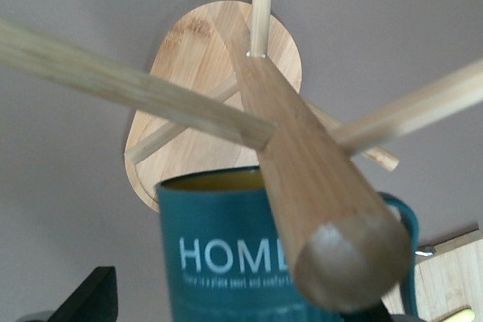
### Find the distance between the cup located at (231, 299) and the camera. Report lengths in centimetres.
12.7 centimetres.

